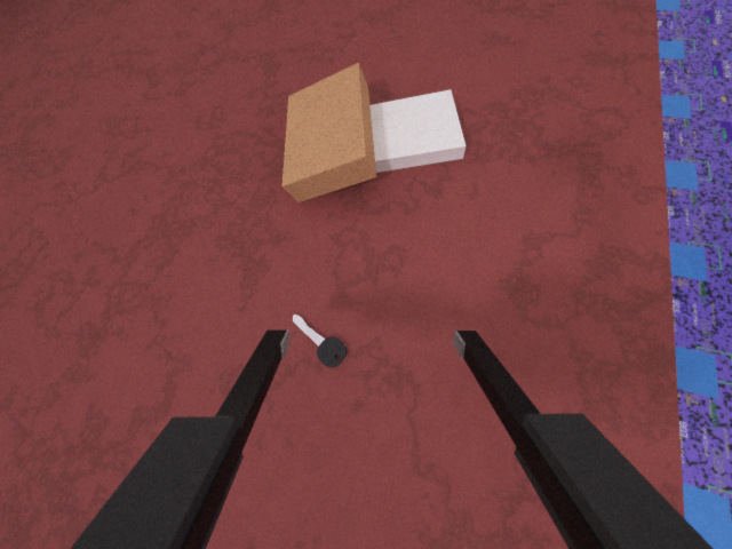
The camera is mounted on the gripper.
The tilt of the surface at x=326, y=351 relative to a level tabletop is 0°.
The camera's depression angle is 67°.
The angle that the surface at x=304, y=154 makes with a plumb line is 77°.
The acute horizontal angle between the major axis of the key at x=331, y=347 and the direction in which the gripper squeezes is 41°.
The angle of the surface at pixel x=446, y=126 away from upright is 90°.
